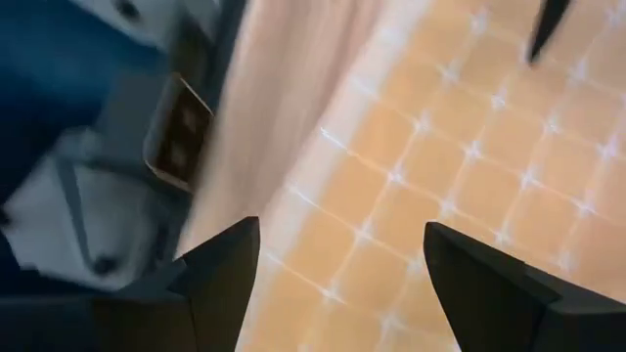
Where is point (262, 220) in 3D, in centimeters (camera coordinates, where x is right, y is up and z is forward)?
(-2.7, -2.3, 16.4)

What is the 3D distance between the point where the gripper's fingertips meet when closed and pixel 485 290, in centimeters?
4.7

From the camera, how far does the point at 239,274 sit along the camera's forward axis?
83 mm

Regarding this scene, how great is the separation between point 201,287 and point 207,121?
4.55 inches

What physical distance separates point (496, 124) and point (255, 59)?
0.142 m

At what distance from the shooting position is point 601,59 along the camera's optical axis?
17.8cm

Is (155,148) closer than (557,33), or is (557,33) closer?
(155,148)

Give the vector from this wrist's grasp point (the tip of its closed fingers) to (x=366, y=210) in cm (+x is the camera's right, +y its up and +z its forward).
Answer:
(1.6, 0.1, 5.3)

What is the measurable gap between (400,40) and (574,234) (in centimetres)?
13.8

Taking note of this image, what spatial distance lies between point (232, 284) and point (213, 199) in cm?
9.7

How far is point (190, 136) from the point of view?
0.147 meters

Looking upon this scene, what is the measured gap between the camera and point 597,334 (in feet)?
0.160

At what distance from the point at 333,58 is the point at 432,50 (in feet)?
0.192

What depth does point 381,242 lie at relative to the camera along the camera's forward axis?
0.158 meters

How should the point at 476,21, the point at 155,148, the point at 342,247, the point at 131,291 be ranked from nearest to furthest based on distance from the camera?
the point at 131,291
the point at 155,148
the point at 342,247
the point at 476,21

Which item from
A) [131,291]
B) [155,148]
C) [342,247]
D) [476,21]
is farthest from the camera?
[476,21]

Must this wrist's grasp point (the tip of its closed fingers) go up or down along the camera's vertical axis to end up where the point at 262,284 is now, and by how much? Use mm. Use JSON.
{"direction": "down", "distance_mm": 35}

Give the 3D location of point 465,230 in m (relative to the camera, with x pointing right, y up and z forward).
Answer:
(0.076, -0.027, 0.158)

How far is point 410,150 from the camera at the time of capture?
16.9 centimetres

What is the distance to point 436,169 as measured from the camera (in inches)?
6.54

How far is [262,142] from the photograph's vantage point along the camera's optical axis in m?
0.175

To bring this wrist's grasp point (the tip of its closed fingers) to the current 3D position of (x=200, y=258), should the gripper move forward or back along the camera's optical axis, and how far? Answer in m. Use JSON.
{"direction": "back", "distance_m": 0.037}

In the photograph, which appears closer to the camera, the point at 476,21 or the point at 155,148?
the point at 155,148

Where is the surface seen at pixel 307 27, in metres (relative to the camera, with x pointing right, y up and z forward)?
(-0.004, 0.091, 0.191)

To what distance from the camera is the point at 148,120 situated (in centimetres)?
12.8

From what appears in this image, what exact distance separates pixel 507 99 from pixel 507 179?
0.153 feet
